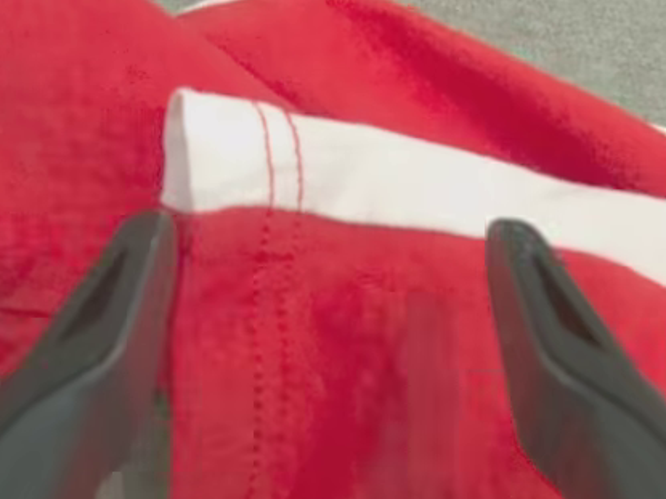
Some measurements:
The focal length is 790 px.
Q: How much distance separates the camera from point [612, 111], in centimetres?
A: approx. 16.5 cm
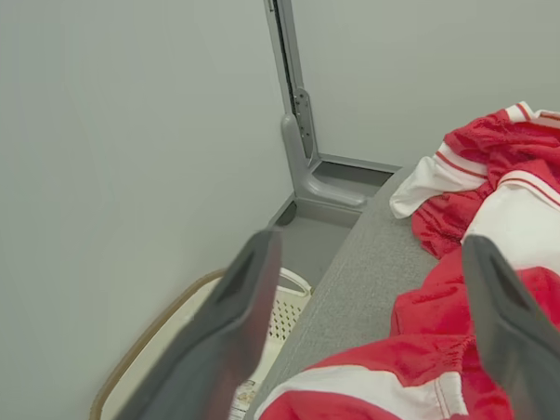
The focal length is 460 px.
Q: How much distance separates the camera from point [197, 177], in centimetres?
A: approx. 67.6 cm
